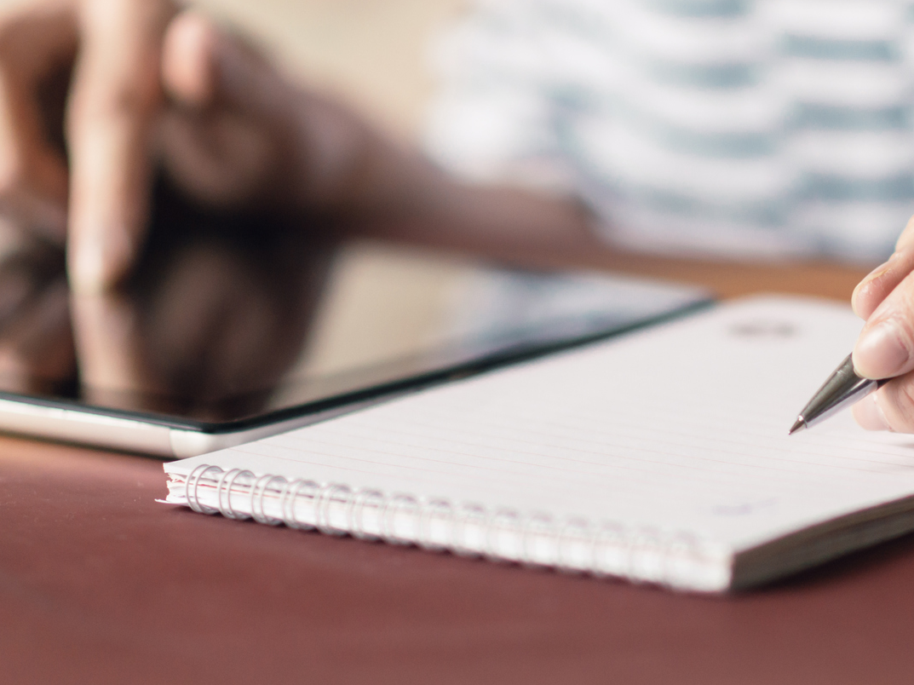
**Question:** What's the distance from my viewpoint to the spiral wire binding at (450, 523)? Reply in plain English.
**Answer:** Approximately 409 mm.

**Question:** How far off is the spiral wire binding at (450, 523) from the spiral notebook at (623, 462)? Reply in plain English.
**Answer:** The distance is about 49 mm.

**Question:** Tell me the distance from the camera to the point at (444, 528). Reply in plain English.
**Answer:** Looks like 410 mm.

